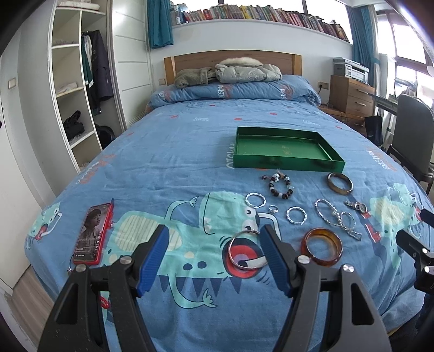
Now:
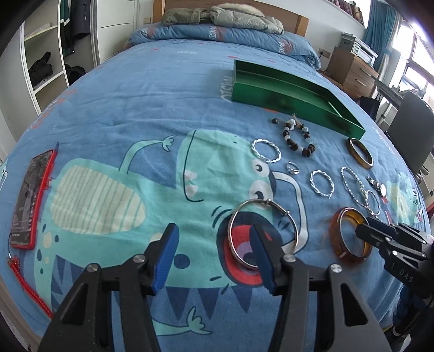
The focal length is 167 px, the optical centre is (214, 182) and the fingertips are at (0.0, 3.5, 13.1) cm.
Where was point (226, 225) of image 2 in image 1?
[227, 246]
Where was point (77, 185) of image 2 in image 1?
[136, 227]
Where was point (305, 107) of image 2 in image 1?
[290, 160]
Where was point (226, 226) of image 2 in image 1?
[227, 246]
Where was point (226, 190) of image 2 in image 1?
[228, 227]
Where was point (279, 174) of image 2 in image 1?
[262, 214]
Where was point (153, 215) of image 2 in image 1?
[186, 242]
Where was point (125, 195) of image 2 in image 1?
[170, 232]
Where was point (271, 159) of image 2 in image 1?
[257, 206]
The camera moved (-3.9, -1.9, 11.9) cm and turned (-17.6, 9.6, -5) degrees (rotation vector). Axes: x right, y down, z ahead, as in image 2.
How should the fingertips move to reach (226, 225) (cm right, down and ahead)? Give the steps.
Same point in image 1: (227, 246)
Lens distortion: too large to triangulate
Depth by eye ~ 14.5 cm
Right of the camera ~ 1.0 cm
Down from the camera ~ 3.9 cm
Offset = (right, down, depth) - fingertips = (1.0, 3.9, 14.5) - (0.0, 3.5, 13.1) = (1.0, 0.4, 1.4) cm
Between the fingers? maybe
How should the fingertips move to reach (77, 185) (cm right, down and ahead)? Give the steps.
Same point in image 1: (136, 227)
Lens distortion: too large to triangulate
Depth by eye ~ 14.5 cm
Right of the camera ~ -15.9 cm
Down from the camera ~ 0.4 cm
Offset = (right, down, depth) - fingertips = (-15.9, 0.4, 14.5) - (0.0, 3.5, 13.1) = (-15.9, -3.1, 1.4) cm
Between the fingers? no
